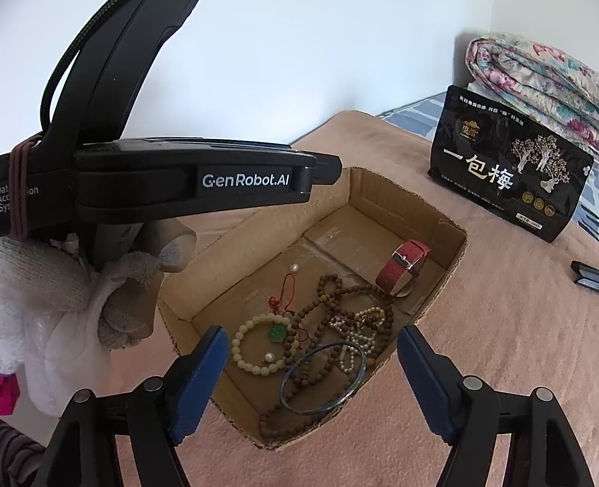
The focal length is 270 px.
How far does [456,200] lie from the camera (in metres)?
0.350

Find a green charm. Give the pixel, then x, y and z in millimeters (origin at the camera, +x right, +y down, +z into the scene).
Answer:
[278, 332], at (-19, 81, 237)

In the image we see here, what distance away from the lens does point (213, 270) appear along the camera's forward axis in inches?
10.12

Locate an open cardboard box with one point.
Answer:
[446,272]

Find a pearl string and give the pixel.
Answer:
(353, 345)

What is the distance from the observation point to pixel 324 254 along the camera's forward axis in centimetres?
30.0

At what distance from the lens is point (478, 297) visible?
0.245 metres

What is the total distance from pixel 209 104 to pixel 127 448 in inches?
17.59

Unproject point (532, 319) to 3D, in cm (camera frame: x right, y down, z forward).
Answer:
(26.2, 8.2, 21.3)

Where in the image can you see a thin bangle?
(323, 380)

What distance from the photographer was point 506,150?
275 mm

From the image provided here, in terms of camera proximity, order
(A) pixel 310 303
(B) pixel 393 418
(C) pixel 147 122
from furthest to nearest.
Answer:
1. (C) pixel 147 122
2. (A) pixel 310 303
3. (B) pixel 393 418

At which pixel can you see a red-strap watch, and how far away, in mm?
[402, 266], 215 mm

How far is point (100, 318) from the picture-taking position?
0.097 meters

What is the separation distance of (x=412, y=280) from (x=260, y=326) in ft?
0.525

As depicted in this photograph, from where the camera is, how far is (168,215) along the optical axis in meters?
0.070

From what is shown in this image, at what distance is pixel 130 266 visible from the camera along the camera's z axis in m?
0.095

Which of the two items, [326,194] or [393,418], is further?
[326,194]

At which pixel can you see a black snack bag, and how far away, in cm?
(508, 171), 28.3 cm

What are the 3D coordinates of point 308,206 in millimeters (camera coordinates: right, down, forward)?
(10, -42, 311)

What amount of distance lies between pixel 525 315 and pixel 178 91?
20.47 inches

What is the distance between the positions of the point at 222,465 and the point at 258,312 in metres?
0.154

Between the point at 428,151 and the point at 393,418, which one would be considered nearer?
the point at 393,418
